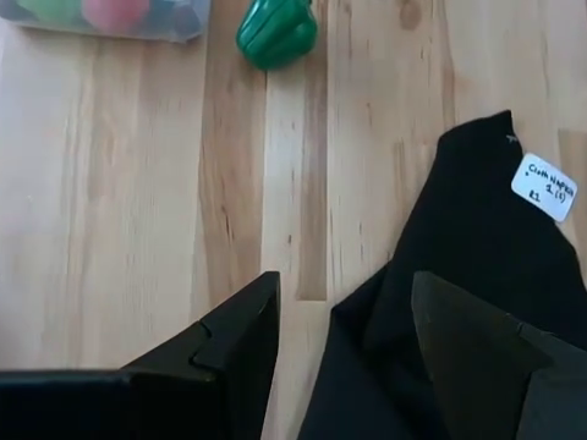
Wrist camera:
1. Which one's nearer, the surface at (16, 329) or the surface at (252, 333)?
the surface at (252, 333)
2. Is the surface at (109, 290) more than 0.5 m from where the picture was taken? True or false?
false
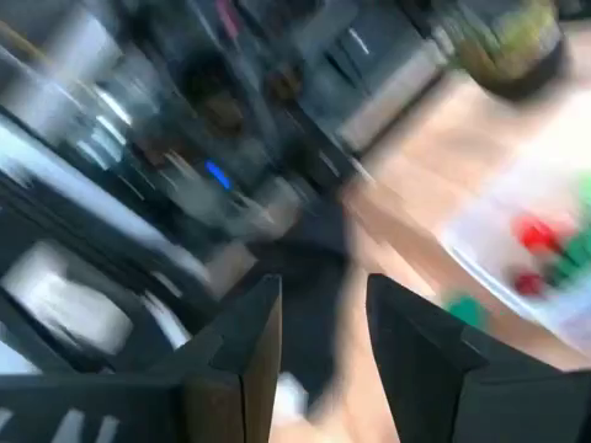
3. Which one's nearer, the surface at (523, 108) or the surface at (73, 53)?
the surface at (523, 108)
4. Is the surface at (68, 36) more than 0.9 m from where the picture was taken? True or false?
true
